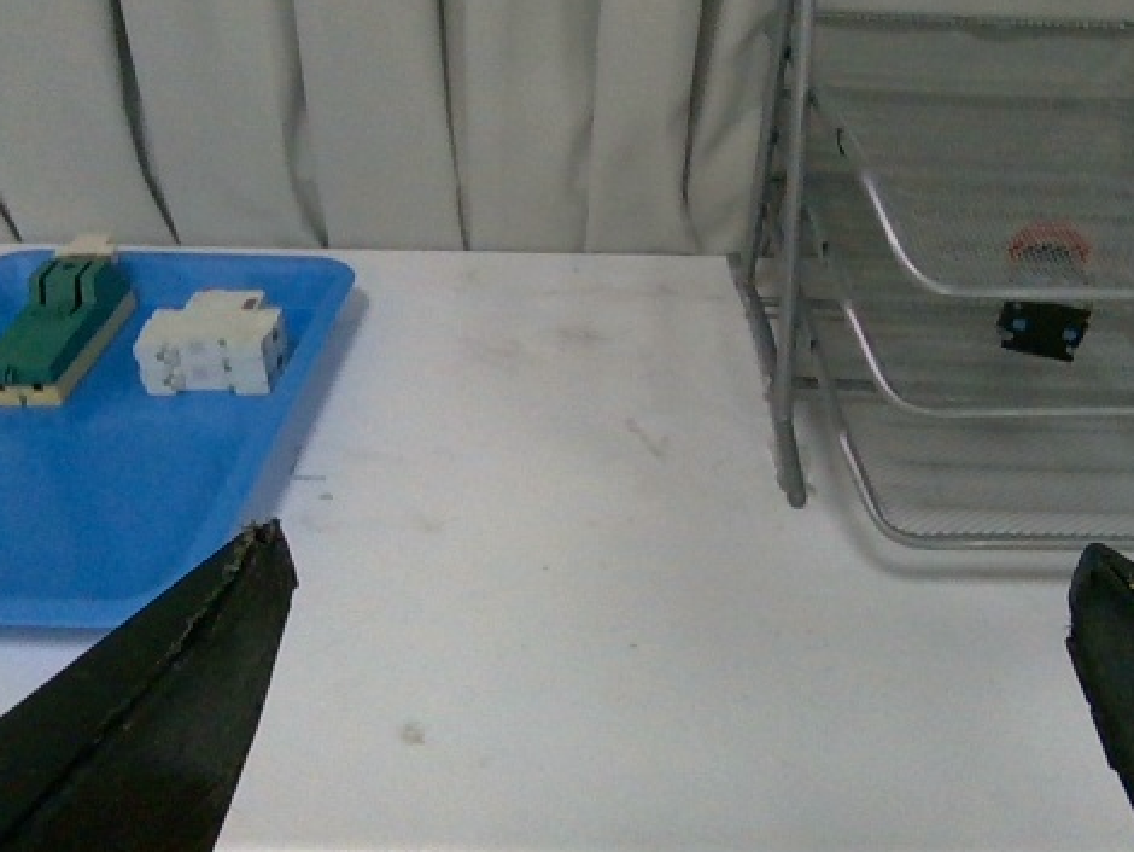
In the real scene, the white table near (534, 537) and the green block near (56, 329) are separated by 12.8 in, point to point.
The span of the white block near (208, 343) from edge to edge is 3.3 in.
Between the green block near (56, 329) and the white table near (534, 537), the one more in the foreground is the white table.
